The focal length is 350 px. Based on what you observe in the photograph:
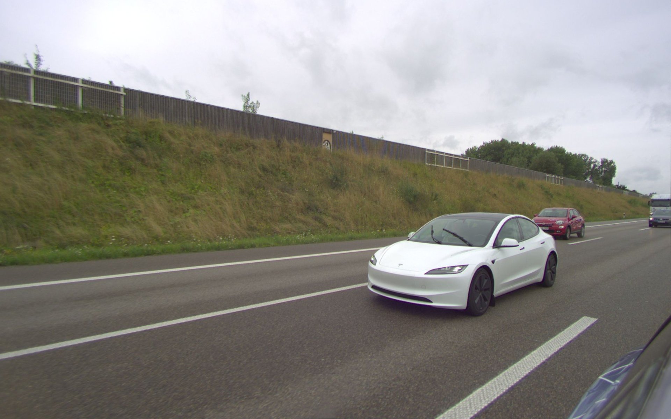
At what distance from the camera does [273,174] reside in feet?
74.6

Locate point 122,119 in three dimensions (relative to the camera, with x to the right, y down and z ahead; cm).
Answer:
(-1217, -484, 2023)

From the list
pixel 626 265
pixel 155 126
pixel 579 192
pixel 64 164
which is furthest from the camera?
pixel 579 192

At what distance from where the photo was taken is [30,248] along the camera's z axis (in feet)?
36.8

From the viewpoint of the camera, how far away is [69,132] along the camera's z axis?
56.6 feet

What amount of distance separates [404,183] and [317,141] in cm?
849

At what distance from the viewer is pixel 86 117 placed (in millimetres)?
19076

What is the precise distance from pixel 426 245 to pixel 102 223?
12993 mm

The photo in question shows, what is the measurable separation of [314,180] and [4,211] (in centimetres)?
1614

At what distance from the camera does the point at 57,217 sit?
42.7ft

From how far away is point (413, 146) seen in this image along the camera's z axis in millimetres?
40171

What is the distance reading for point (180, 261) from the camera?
369 inches

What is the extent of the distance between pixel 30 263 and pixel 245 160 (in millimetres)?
14126

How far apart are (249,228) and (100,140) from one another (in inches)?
329

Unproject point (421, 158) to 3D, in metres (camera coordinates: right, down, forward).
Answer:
(10.77, -5.38, 41.30)

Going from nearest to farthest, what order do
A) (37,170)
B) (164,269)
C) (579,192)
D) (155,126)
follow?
1. (164,269)
2. (37,170)
3. (155,126)
4. (579,192)

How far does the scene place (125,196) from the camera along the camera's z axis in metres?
15.3

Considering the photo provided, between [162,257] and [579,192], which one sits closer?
[162,257]

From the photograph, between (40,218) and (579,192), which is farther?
(579,192)

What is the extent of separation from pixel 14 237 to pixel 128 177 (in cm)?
579

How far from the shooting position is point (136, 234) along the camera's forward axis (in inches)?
530

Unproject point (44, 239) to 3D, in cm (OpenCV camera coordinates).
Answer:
(-971, 110, 1175)
